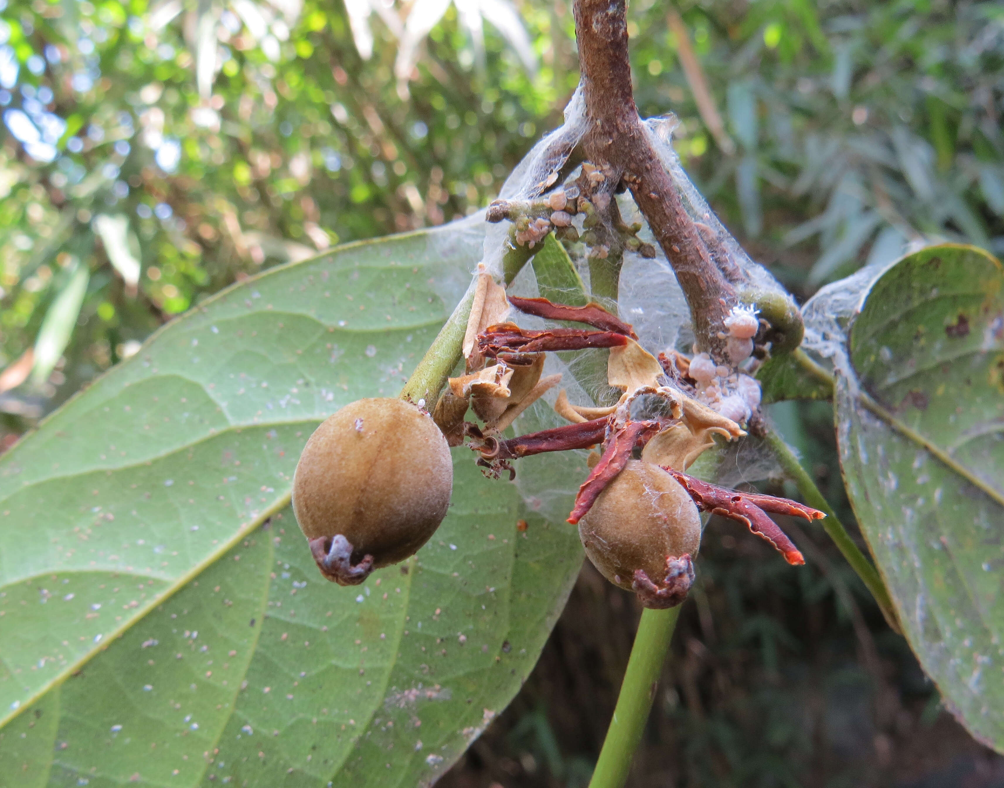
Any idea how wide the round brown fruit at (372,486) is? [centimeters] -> 1.5 centimeters
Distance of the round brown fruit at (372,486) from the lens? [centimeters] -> 7.2 centimeters
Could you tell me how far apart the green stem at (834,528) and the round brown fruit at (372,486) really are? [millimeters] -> 59 millimeters
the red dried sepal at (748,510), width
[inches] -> 0.1 inches
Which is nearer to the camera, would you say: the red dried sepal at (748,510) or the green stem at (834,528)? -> the red dried sepal
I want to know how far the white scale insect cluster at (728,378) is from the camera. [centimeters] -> 9.6 centimeters
